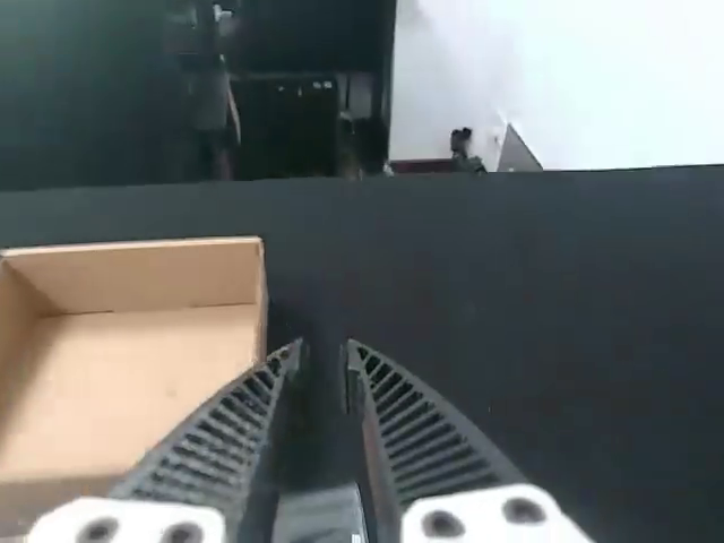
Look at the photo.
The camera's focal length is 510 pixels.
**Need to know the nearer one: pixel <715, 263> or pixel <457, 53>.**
pixel <715, 263>

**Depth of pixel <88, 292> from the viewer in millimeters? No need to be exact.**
322 millimeters

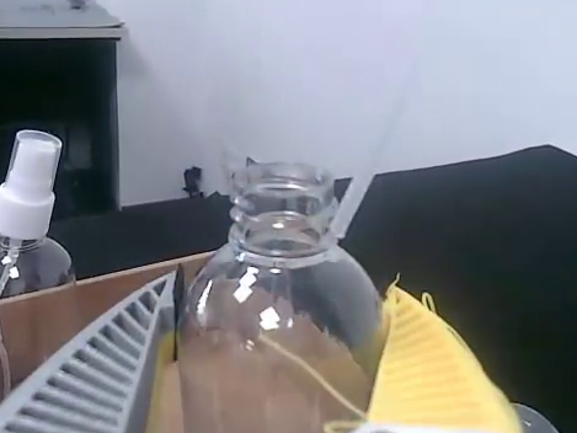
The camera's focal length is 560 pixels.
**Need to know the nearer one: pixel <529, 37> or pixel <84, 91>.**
pixel <529, 37>

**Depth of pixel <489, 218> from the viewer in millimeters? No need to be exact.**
555 millimeters

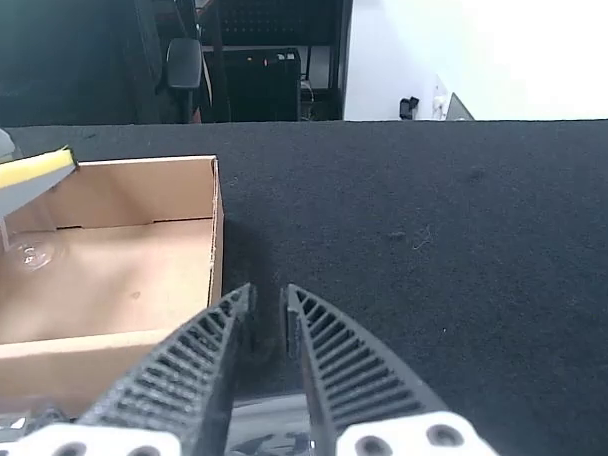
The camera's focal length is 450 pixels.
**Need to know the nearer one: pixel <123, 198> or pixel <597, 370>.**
pixel <597, 370>

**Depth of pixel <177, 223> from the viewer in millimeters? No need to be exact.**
317 millimeters

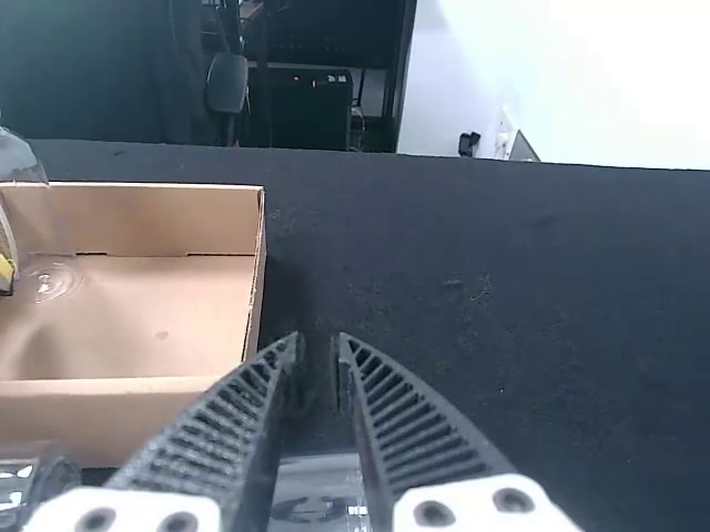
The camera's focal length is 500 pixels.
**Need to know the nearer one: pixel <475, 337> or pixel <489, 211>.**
pixel <475, 337>

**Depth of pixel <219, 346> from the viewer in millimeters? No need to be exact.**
259 millimeters

